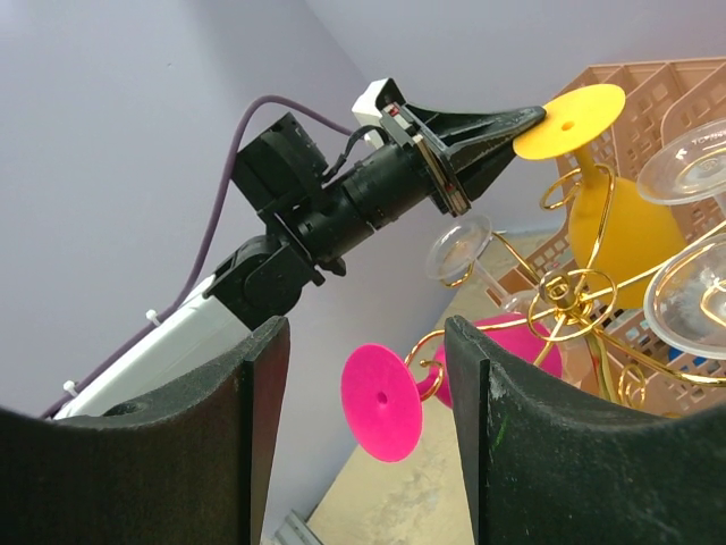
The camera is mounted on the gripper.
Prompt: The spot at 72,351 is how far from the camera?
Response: Looks like 67.1 cm.

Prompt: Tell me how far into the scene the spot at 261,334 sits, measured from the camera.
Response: Looks like 12.7 cm.

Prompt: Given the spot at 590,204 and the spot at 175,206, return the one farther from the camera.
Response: the spot at 175,206

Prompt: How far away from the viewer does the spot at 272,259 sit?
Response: It's roughly 35.0 cm from the lens.

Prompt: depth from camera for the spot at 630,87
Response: Roughly 56.7 cm from the viewpoint.

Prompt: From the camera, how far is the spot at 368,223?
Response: Looks like 36.9 cm.

